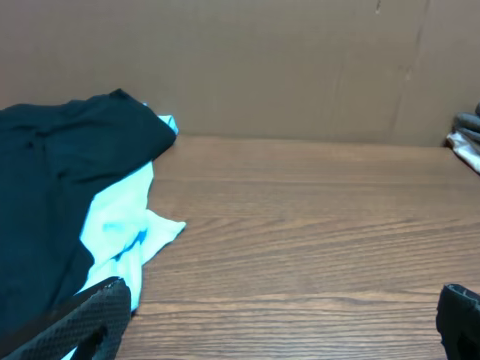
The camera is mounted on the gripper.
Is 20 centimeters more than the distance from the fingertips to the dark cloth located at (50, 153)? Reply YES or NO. NO
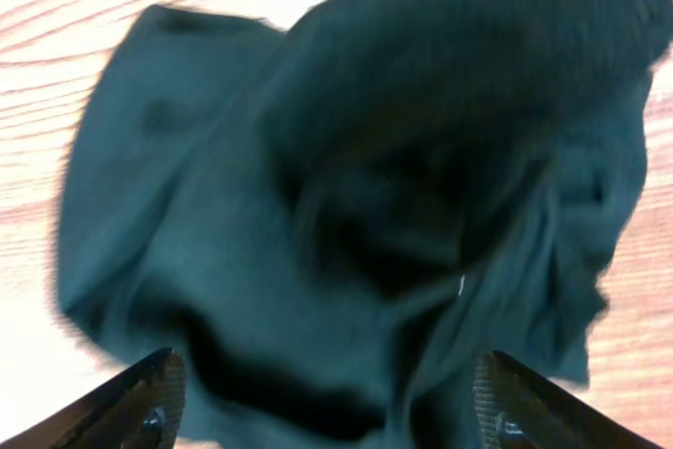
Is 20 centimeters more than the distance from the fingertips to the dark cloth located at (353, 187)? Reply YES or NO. YES
